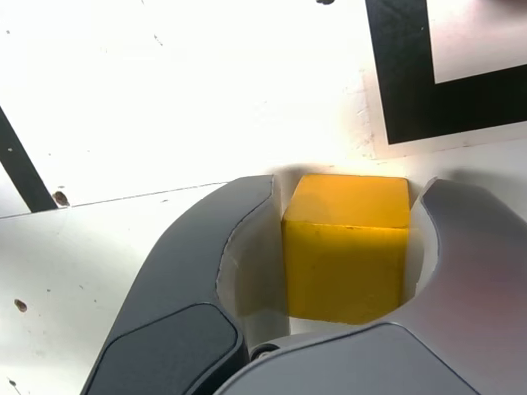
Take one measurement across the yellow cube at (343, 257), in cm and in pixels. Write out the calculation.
Actual size: about 5.3 cm
Endpoints: (340, 321), (348, 176)
Apparent size = sqrt((348 - 340)^2 + (321 - 176)^2) = 145 px
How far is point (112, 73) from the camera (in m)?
0.159
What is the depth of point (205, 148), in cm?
16.4
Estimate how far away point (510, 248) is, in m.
0.078
